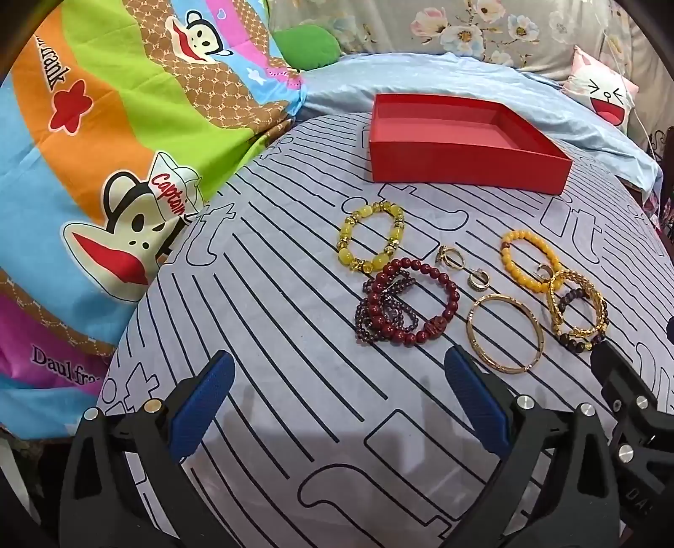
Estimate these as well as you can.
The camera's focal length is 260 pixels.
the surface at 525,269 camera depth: 17.1 cm
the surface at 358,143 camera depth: 34.4 cm
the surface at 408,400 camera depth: 13.2 cm
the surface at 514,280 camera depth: 16.8 cm
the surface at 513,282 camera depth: 16.7 cm
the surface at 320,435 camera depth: 12.7 cm
